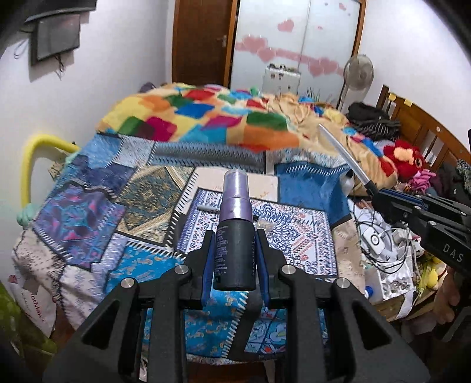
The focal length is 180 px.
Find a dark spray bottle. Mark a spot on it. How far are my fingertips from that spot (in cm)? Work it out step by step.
Where the fingertips would meet: pixel (235, 237), depth ≈ 13.1 cm
Dark spray bottle: pixel (234, 265), depth ≈ 9.5 cm
Ahead = object depth - fingertip depth = 9.5 - 13.1 = -3.6 cm
Right of the fingertips ≈ 0.0 cm
Down from the fingertips ≈ 0.7 cm
Straight-line distance = √(ahead² + right² + down²) = √((-3.6)² + 0.0² + 0.7²) = 3.7 cm
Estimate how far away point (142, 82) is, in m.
1.699
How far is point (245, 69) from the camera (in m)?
1.753
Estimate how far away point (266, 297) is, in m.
0.068
